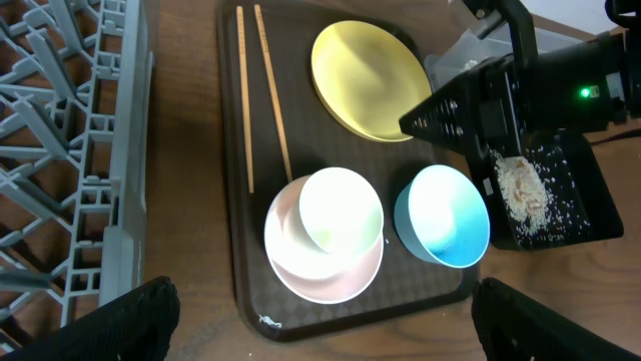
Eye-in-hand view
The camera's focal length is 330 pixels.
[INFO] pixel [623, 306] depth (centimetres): 52.8
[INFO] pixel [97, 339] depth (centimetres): 6.7
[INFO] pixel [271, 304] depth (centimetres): 30.8
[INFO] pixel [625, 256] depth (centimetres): 57.8
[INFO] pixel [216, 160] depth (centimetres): 33.2
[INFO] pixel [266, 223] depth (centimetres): 31.3
